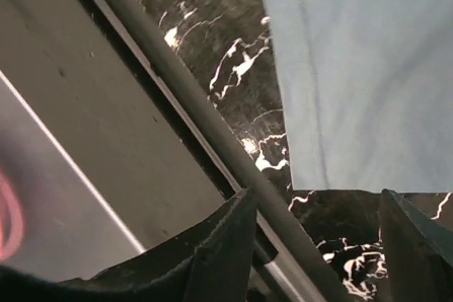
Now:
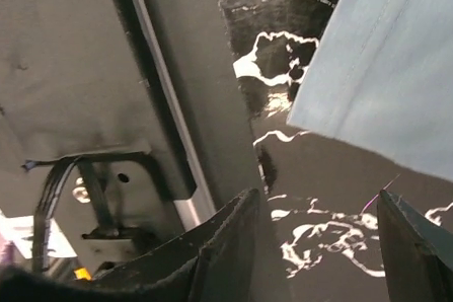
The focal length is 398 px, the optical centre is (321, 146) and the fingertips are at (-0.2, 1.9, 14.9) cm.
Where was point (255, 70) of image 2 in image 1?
[267, 163]
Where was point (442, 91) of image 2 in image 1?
[370, 132]
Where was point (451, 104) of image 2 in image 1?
[382, 138]
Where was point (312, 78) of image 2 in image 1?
[293, 155]
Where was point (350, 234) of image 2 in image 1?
[382, 259]
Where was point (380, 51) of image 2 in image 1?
[319, 125]
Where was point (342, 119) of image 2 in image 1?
[324, 175]
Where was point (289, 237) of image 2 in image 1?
[344, 274]
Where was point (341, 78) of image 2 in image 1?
[308, 149]
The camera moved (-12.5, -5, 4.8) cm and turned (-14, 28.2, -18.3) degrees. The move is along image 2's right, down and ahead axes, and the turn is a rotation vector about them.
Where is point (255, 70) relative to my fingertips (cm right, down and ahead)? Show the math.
Same point in image 1: (267, 163)
Lens distortion: small
Corrected for the turn = (267, 163) rotated by (14, -28.2, 18.3) degrees = (45, -3)
Disparity in x = 45 − 255 = -210 px
Pixels from centre = 45 − 321 = -276 px
Depth = (focal length × move right − pixels from centre × move ahead) ÷ disparity = (398 × (-12.5) − (-276) × 4.8) ÷ (-210) = (-4975 − (-1324.8)) ÷ (-210) = -3650.2 ÷ (-210) = 17.4 cm
Right of the camera = (x − centre x) × depth ÷ focal length = (255 − 321) × 17.4 ÷ 398 = -2.9 cm
Down from the camera = (y − centre y) × depth ÷ focal length = (70 − 146) × 17.4 ÷ 398 = -3.3 cm
From the fingertips = (right, down, depth) − fingertips = (-2.9, -3.3, 17.4) − (-0.2, 1.9, 14.9) = (-2.7, -5.2, 2.5) cm
Between the fingers? no
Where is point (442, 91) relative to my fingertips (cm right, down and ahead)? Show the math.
Same point in image 1: (370, 132)
Lens distortion: small
Corrected for the turn = (370, 132) rotated by (14, -28.2, 18.3) degrees = (187, 12)
Disparity in x = 187 − 442 = -255 px
Pixels from centre = 187 − 321 = -134 px
Depth = (focal length × move right − pixels from centre × move ahead) ÷ disparity = (398 × (-12.5) − (-134) × 4.8) ÷ (-255) = (-4975 − (-643.2)) ÷ (-255) = -4331.8 ÷ (-255) = 17.0 cm
Right of the camera = (x − centre x) × depth ÷ focal length = (442 − 321) × 17.0 ÷ 398 = 5.2 cm
Down from the camera = (y − centre y) × depth ÷ focal length = (91 − 146) × 17.0 ÷ 398 = -2.3 cm
From the fingertips = (right, down, depth) − fingertips = (5.2, -2.3, 17.0) − (-0.2, 1.9, 14.9) = (5.4, -4.2, 2.1) cm
Between the fingers? no
